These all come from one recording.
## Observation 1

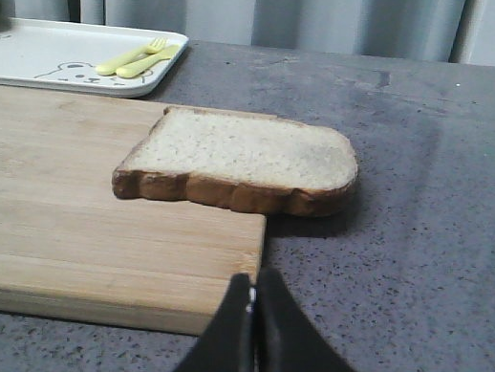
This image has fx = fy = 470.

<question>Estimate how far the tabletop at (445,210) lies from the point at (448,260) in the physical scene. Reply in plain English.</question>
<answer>approx 60 mm</answer>
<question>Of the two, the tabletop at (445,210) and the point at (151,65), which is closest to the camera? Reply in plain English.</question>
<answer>The tabletop at (445,210) is the nearer one.</answer>
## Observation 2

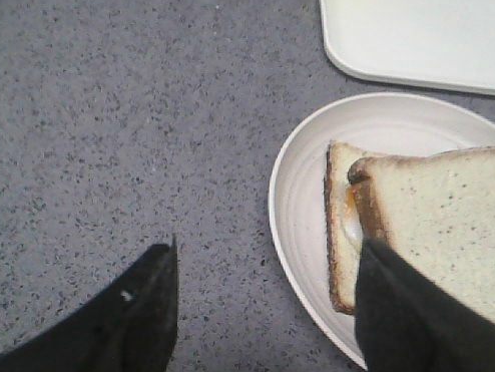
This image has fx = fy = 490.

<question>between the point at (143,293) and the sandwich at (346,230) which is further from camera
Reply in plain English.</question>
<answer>The sandwich at (346,230).</answer>
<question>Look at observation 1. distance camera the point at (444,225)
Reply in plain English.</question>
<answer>Its depth is about 299 mm.</answer>
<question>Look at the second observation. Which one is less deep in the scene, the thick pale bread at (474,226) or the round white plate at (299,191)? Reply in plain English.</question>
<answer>That's the thick pale bread.</answer>
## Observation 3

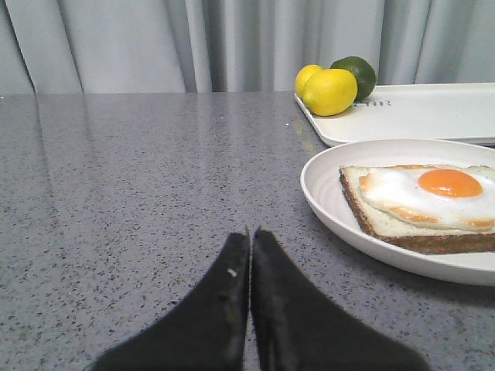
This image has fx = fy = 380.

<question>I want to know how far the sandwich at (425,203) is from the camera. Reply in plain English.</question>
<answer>About 254 mm.</answer>
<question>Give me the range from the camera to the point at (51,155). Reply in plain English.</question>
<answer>It's roughly 423 mm from the lens.</answer>
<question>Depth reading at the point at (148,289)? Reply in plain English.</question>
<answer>221 mm or so.</answer>
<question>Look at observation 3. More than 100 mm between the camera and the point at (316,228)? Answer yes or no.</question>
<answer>yes</answer>
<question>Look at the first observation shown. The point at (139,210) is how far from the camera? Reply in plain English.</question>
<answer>Close to 261 mm.</answer>
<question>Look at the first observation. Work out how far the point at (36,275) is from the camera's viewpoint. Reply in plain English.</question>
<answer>Estimated at 208 mm.</answer>
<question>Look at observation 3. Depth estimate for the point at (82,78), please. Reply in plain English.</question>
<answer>Estimated at 688 mm.</answer>
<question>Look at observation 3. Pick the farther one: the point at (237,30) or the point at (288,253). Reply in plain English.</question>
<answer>That would be the point at (237,30).</answer>
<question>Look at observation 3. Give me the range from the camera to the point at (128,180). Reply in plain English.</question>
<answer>357 mm, roughly.</answer>
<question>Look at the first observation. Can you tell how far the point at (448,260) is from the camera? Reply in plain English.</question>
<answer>I'd estimate 266 mm.</answer>
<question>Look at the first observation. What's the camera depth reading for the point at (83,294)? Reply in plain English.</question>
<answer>Maybe 201 mm.</answer>
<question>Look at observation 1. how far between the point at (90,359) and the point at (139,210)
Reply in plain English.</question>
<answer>About 89 mm apart.</answer>
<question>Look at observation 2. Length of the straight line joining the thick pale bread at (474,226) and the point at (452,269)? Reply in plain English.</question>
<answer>About 28 mm apart.</answer>
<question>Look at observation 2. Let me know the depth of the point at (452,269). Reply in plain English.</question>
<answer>About 254 mm.</answer>
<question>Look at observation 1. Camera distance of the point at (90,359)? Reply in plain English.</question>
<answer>192 mm.</answer>
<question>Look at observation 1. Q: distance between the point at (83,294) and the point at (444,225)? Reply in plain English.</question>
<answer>Around 218 mm, point to point.</answer>
